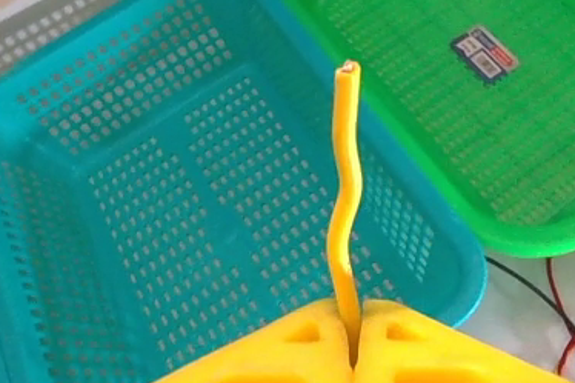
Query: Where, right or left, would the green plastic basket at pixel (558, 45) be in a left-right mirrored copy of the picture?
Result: Left.
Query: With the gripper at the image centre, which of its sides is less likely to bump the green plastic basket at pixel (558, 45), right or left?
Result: Left.
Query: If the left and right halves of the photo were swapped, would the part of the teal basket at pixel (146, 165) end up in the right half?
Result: Yes.
